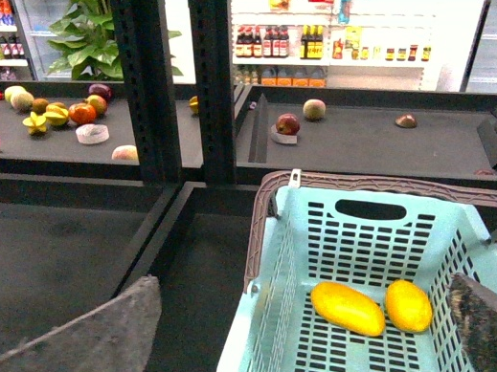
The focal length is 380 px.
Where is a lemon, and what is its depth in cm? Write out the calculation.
Location: (408, 305)
Endpoints: (408, 281), (408, 331)
Size in the image = 331 - 281 = 50 px
True size ≈ 7.6 cm
Distance = focal length * true size / size in the image = 380 * 7.6 / 50 = 57.8 cm
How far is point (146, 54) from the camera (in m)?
0.76
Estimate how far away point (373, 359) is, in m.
0.55
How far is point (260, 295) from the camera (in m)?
0.41
